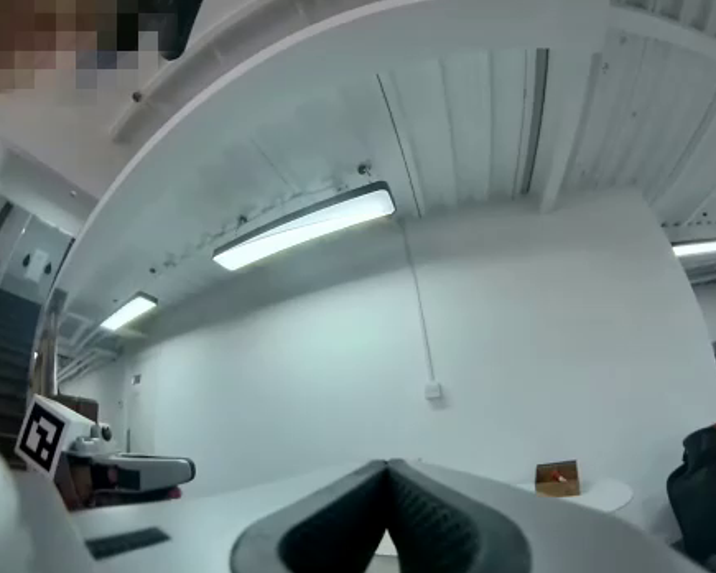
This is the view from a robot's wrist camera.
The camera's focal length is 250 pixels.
### depth from camera for pixel (x=234, y=353)
Report lengths in feet. A rough figure will do. Format: JSON
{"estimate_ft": 7}

### Looking at this photo, what's the depth of pixel (x=278, y=298) (feet)? A rough figure will do. Format: JSON
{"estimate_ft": 7}

### Pixel (x=412, y=351) or pixel (x=155, y=318), farther from camera? Format: JSON
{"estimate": "pixel (x=155, y=318)"}

### Tell me how far into the scene pixel (x=272, y=366) sits, measured from the camera. Report lengths in feet. A rough figure will do. Format: JSON
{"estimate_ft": 6}

